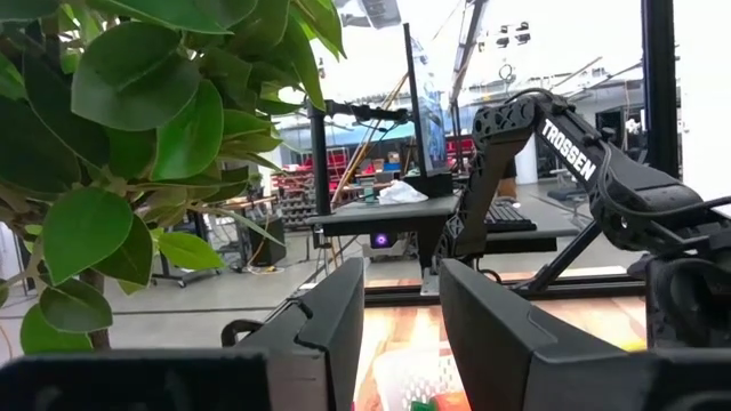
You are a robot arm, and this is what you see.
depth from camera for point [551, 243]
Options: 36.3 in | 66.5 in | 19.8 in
36.3 in
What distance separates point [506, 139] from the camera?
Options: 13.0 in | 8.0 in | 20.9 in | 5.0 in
20.9 in
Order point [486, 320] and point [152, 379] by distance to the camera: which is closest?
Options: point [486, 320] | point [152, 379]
point [152, 379]
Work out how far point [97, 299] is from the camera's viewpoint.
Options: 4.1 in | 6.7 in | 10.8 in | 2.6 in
4.1 in
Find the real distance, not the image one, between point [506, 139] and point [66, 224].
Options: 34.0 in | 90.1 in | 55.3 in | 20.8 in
20.8 in
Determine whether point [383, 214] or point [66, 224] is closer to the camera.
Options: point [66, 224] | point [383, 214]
point [66, 224]
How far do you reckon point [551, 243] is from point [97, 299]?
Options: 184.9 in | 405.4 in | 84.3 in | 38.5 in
38.5 in
